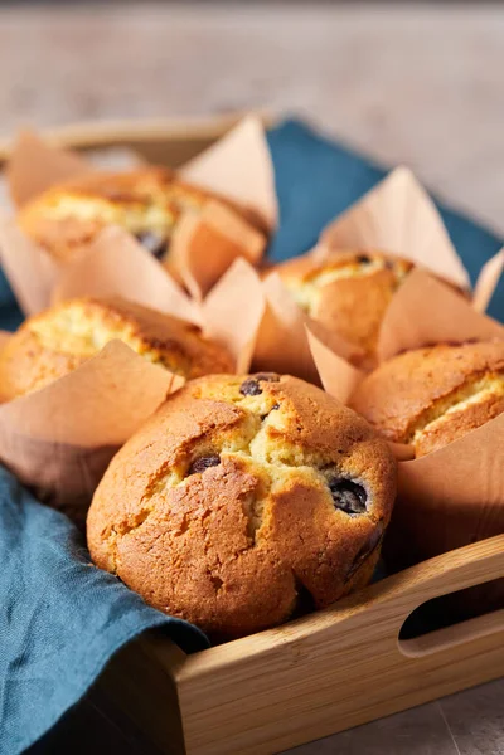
the muffin at column 243, row 503 width (centimeters) = 7.5
